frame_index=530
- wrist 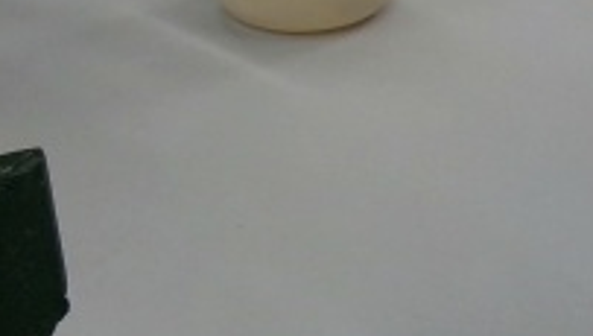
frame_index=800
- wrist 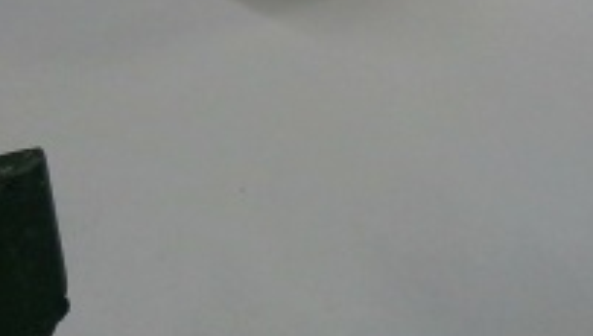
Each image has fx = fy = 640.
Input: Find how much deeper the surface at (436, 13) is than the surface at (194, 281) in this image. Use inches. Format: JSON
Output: {"answer_in": 4.6}
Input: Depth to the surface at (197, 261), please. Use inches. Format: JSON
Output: {"answer_in": 7.1}
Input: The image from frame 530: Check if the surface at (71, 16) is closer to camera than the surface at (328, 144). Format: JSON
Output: {"answer": false}
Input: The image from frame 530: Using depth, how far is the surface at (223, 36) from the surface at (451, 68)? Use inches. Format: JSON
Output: {"answer_in": 4.8}
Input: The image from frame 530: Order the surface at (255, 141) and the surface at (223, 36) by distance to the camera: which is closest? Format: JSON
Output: {"answer": "surface at (255, 141)"}
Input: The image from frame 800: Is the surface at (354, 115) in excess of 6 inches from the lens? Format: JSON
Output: {"answer": true}
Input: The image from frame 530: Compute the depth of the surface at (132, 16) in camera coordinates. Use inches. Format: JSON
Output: {"answer_in": 14.7}
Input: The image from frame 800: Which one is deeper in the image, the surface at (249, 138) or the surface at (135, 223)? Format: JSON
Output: {"answer": "surface at (249, 138)"}
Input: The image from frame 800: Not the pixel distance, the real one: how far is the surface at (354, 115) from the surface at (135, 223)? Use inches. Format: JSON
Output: {"answer_in": 3.4}
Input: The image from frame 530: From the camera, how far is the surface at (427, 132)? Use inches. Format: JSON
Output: {"answer_in": 10.3}
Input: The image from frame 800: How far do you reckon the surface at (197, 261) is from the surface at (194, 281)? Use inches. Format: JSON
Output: {"answer_in": 0.3}
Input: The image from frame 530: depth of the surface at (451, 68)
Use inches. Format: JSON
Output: {"answer_in": 12.0}
